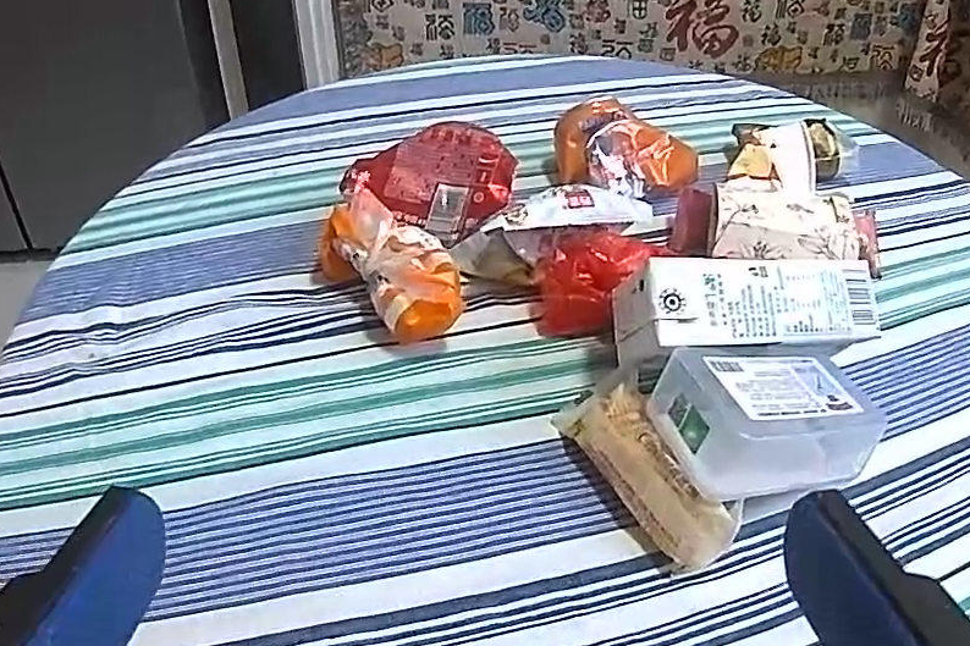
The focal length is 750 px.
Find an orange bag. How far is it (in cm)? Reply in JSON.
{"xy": [407, 270], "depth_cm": 35.8}
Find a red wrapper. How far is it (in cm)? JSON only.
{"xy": [447, 177], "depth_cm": 41.8}
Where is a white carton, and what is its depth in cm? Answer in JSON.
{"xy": [671, 303], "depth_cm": 29.8}
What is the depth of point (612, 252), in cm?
35.6
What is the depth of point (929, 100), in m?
1.029
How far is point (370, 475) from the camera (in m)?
0.300
